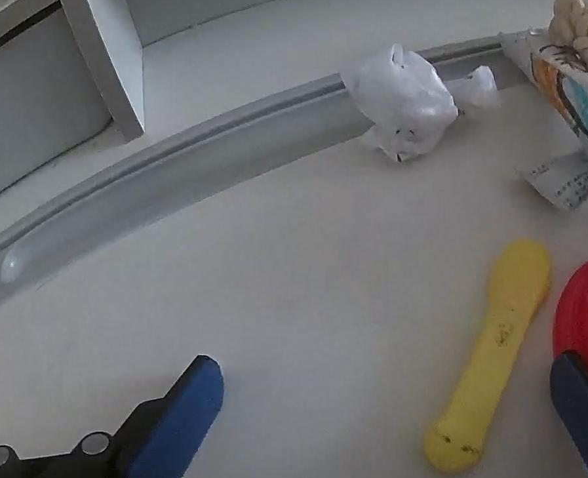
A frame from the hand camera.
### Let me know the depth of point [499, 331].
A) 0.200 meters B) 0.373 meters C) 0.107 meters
C

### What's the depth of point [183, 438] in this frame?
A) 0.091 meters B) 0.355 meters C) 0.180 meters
A

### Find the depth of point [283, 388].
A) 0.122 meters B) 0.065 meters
A

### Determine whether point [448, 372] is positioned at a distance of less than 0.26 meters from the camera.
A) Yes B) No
A

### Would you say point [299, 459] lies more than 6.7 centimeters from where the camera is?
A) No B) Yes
B

